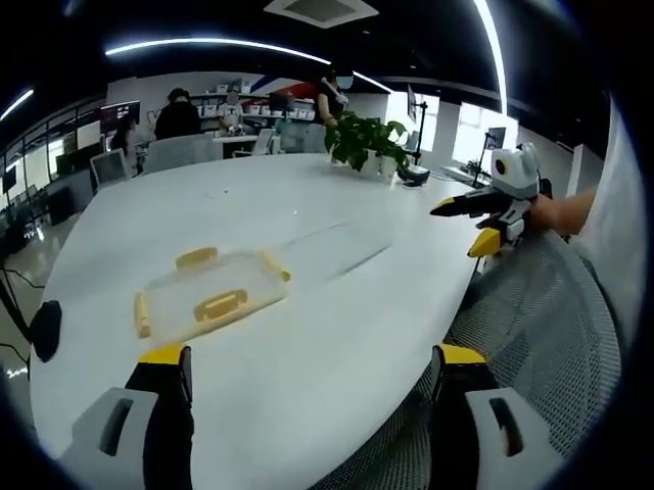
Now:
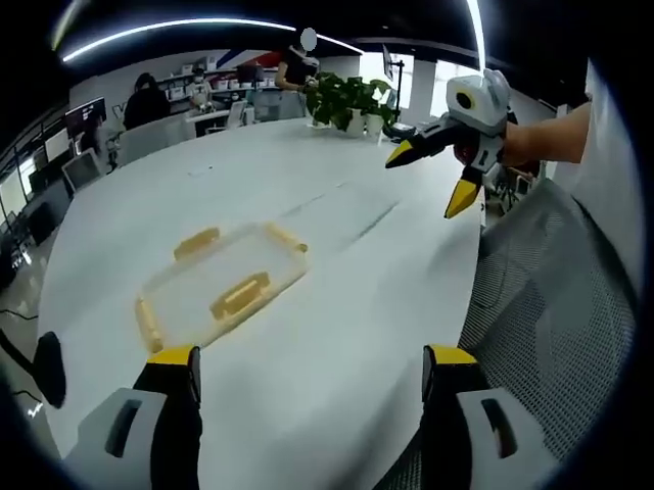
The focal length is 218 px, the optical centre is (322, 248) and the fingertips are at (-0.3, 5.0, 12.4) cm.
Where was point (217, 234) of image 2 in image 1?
[215, 253]
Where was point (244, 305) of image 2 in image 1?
[223, 314]
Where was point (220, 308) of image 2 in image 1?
[201, 312]
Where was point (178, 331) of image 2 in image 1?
[165, 324]
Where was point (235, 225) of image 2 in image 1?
[233, 248]
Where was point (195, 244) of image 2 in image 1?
[195, 258]
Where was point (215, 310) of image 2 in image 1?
[196, 313]
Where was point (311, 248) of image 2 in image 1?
[293, 277]
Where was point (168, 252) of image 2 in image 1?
[170, 260]
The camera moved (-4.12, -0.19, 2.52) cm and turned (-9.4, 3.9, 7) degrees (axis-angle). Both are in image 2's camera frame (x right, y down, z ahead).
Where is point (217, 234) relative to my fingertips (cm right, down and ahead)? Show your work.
Same point in image 1: (215, 253)
Lens distortion: too large to triangulate
Depth by eye ≈ 23.1 cm
Right of the camera ≈ -12.2 cm
Down from the camera ≈ -1.6 cm
From the fingertips = (right, down, depth) - fingertips = (-12.2, -1.6, 23.1) - (-0.3, 5.0, 12.4) = (-11.9, -6.6, 10.7) cm
Between the fingers? no
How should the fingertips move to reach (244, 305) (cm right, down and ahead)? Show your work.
Same point in image 1: (223, 314)
Lens distortion: too large to triangulate
Depth by eye ≈ 17.5 cm
Right of the camera ≈ -6.7 cm
Down from the camera ≈ 5.0 cm
From the fingertips = (right, down, depth) - fingertips = (-6.7, 5.0, 17.5) - (-0.3, 5.0, 12.4) = (-6.4, 0.0, 5.1) cm
Between the fingers? no
